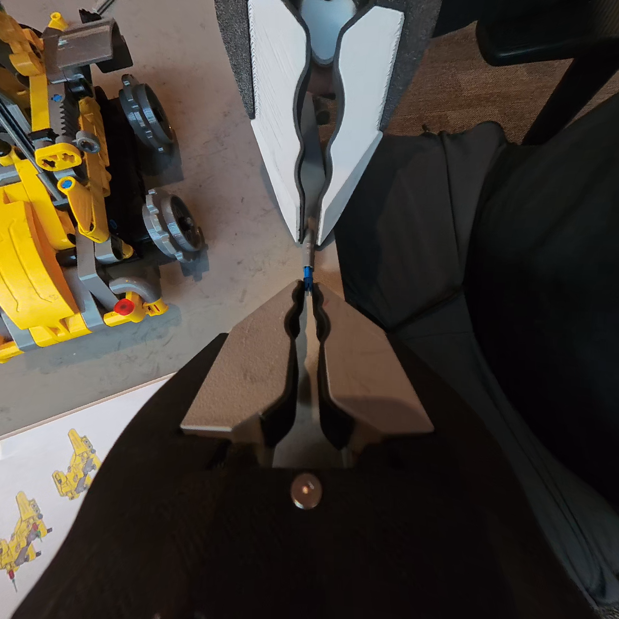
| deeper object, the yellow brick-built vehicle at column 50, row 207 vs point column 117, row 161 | point column 117, row 161 |
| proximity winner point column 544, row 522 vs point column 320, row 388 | point column 320, row 388 |
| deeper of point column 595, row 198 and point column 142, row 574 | point column 595, row 198 |
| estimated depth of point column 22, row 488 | 12.9 cm |
